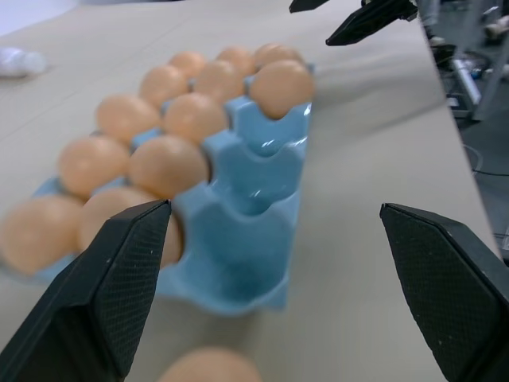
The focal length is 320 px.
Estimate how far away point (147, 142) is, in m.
0.178
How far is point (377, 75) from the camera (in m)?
0.324
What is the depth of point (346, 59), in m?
0.364
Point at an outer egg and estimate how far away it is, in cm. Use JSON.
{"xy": [92, 161], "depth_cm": 17.7}
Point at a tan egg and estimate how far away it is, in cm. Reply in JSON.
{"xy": [37, 230], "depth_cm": 14.2}
